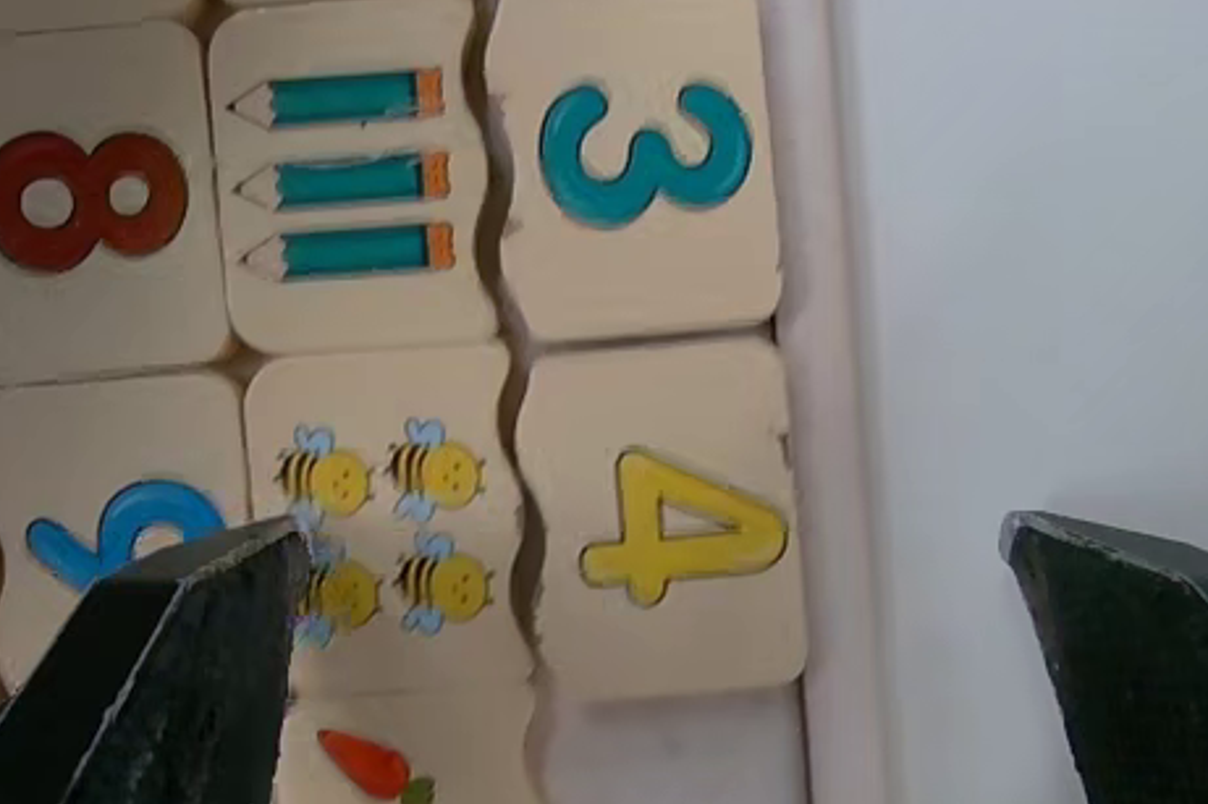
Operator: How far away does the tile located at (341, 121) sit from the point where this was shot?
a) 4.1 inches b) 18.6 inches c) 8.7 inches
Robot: a) 4.1 inches
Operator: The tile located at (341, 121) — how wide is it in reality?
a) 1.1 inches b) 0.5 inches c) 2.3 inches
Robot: a) 1.1 inches
